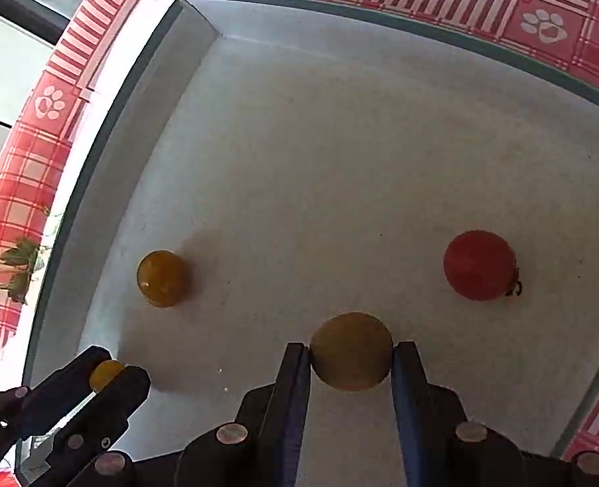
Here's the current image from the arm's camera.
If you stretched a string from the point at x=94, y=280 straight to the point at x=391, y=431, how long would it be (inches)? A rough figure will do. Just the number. 6
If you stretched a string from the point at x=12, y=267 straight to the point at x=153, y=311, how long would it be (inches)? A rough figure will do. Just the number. 4
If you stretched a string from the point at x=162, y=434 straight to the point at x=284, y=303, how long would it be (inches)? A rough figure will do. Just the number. 4
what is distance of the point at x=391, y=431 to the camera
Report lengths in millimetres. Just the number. 129
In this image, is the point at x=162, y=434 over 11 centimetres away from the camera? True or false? true
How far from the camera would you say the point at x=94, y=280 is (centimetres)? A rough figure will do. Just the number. 20
